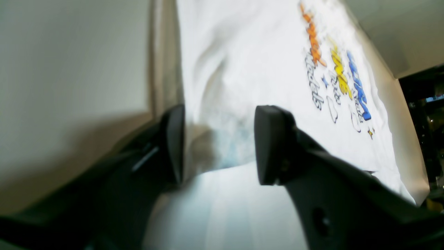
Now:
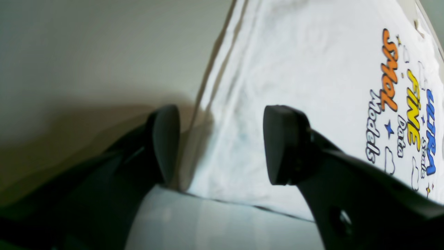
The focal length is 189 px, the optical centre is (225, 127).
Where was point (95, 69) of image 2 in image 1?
out of view
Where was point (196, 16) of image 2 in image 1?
out of view
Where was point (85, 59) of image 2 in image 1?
out of view
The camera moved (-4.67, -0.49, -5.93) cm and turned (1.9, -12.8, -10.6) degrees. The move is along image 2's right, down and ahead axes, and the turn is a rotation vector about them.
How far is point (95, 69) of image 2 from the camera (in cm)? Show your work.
Match in image 1: out of view, so can't triangulate
Depth ≈ 10.7 cm
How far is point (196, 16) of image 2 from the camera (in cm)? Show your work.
Match in image 1: out of view, so can't triangulate
Depth ≈ 14.0 cm
